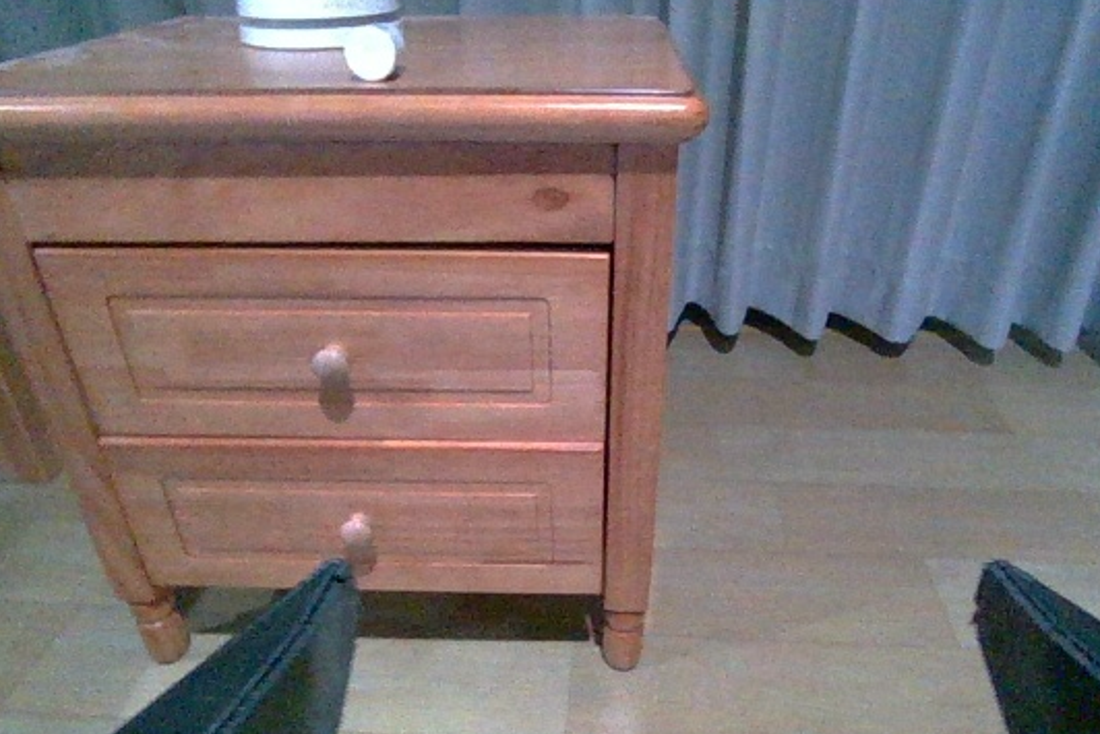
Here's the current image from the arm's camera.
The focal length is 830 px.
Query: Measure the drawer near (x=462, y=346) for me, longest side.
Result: about 38.2 centimeters
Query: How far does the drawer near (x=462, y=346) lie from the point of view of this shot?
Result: about 57.1 centimeters
